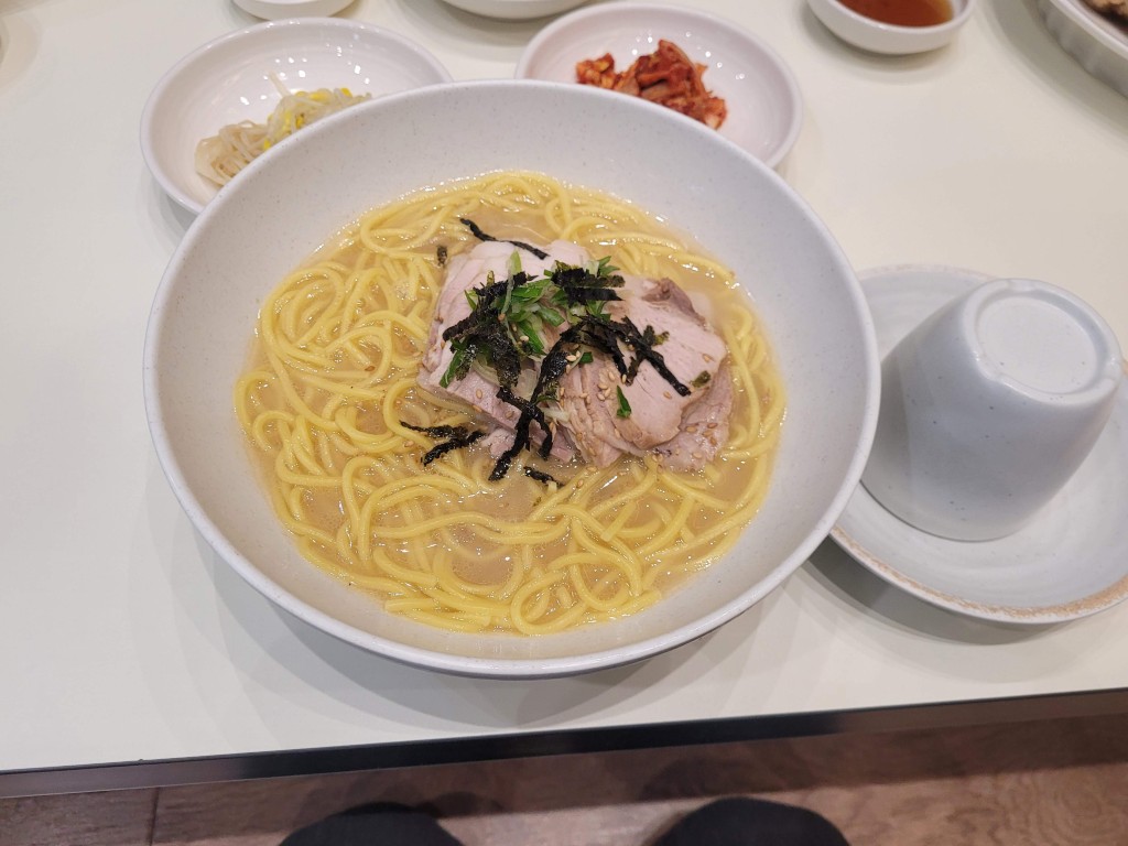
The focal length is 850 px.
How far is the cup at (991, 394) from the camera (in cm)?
29.4
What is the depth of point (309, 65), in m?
0.358
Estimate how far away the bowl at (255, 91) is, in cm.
37.5
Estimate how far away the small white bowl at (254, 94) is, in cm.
37.5
